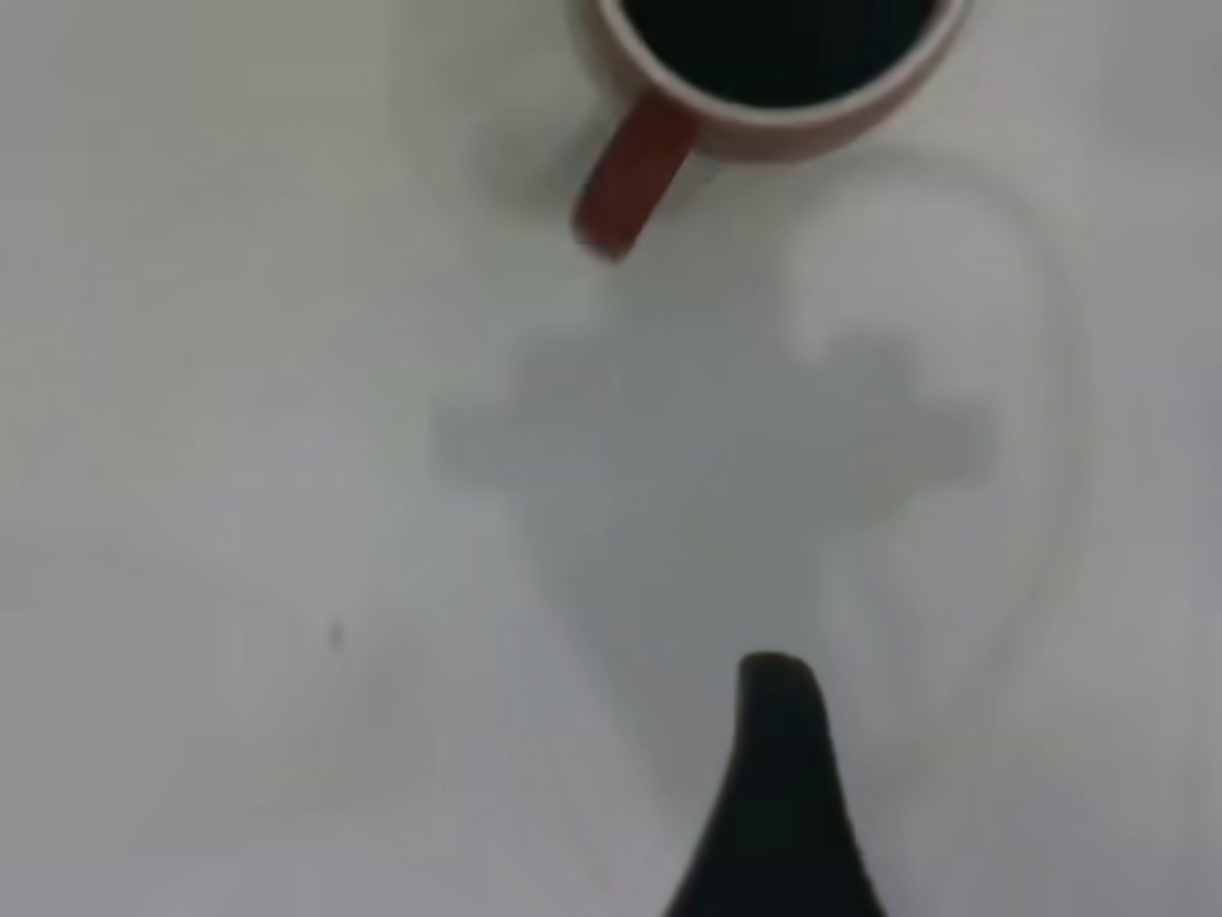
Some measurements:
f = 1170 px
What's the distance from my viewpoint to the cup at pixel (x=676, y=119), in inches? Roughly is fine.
10 inches or so.
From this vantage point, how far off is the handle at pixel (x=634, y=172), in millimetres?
Roughly 262 millimetres.
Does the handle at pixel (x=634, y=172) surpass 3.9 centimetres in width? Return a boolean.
False
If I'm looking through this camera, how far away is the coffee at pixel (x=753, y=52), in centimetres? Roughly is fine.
Somewhere near 32 centimetres.
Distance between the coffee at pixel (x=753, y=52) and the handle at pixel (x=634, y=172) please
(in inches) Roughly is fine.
Best guess: 3 inches.
